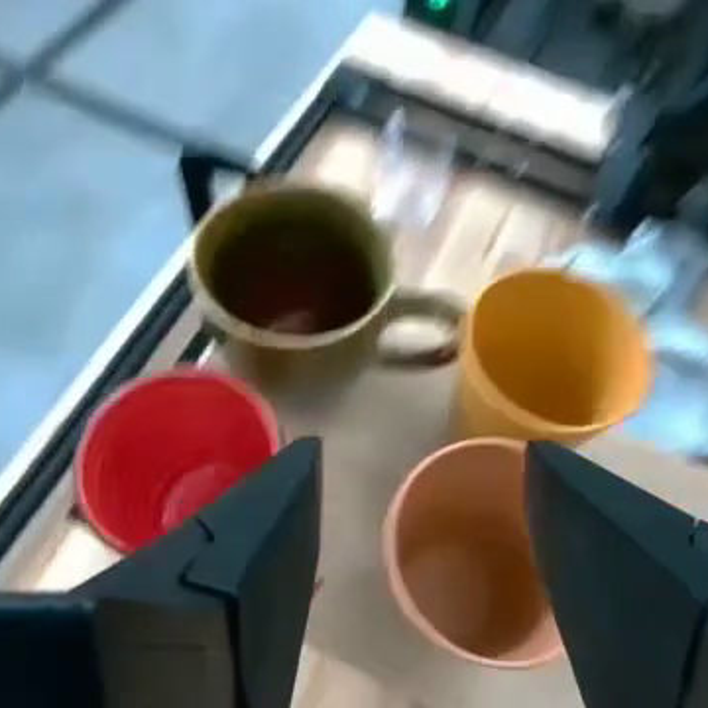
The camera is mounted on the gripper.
Describe the orange cup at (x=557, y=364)'s position with the gripper's fingertips as the reference point: three values x, y, z in cm, camera axes x right, y down, z forward.
8.3, -1.7, 21.7
in camera coordinates (x right, y down, z forward), what is the position of the red mug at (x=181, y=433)? use cm.
-9.3, 3.5, 30.4
